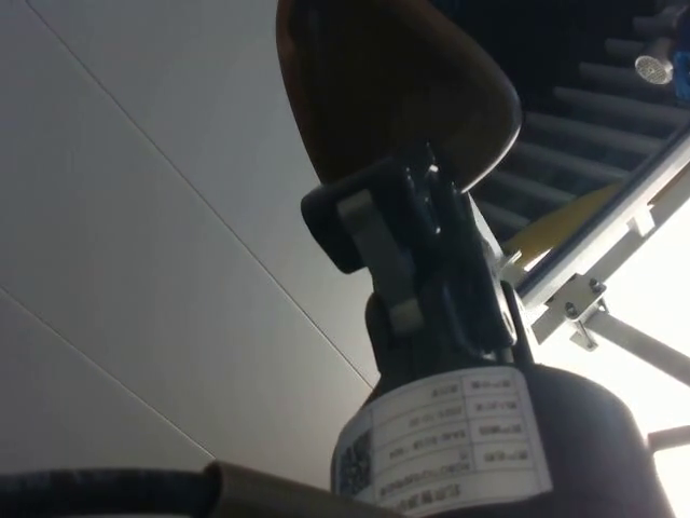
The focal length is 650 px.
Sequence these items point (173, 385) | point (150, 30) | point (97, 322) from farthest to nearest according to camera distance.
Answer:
1. point (173, 385)
2. point (97, 322)
3. point (150, 30)

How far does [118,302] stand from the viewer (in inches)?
58.64

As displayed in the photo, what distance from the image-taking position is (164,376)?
1.612m

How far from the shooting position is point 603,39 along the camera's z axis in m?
2.584

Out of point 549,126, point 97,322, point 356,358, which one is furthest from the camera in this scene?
point 549,126

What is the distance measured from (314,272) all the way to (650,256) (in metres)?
0.820

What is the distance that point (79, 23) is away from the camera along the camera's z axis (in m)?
1.252

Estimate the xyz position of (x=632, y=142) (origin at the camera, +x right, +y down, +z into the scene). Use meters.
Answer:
(0.950, -0.425, 2.203)

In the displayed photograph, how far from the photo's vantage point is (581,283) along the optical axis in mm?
1607

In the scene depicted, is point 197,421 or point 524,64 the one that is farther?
point 524,64

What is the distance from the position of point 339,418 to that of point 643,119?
4.678ft

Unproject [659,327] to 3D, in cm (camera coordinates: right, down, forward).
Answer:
(71.5, 13.0, 151.4)

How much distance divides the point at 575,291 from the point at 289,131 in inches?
31.27

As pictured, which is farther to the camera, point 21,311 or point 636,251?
point 636,251

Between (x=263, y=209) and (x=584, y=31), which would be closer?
(x=263, y=209)

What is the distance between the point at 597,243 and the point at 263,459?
1065mm

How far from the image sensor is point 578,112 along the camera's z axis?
2.527 m

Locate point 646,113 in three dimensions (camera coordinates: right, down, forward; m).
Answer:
(1.003, -0.525, 2.218)

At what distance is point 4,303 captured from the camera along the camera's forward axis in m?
1.386

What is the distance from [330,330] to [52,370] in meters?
0.689

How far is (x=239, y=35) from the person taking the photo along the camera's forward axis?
4.601 feet

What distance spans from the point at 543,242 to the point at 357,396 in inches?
30.19

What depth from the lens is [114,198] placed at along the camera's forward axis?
1.403 meters
